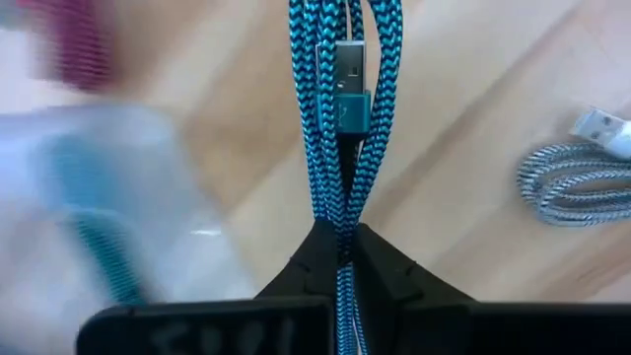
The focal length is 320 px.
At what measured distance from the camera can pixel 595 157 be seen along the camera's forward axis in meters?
0.130

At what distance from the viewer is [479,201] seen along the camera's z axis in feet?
0.494

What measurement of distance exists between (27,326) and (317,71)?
241mm

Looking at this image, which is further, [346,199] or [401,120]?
[401,120]

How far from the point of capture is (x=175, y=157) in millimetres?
146

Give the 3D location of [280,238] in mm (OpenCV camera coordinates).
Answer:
(-19, 29, 163)

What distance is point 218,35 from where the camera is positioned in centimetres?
12.5

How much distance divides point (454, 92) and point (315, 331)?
0.401 feet

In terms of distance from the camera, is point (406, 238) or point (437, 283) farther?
point (406, 238)

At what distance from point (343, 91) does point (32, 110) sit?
0.142 metres

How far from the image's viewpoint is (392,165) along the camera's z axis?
0.145m

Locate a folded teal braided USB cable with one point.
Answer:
(340, 139)

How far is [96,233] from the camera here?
0.165 m

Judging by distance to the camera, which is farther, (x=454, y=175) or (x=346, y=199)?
(x=454, y=175)

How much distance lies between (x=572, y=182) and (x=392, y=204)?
7.4 cm

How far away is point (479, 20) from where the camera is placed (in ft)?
0.392

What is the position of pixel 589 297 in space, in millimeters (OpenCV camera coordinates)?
(147, 63, 172)

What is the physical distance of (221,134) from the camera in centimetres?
14.1
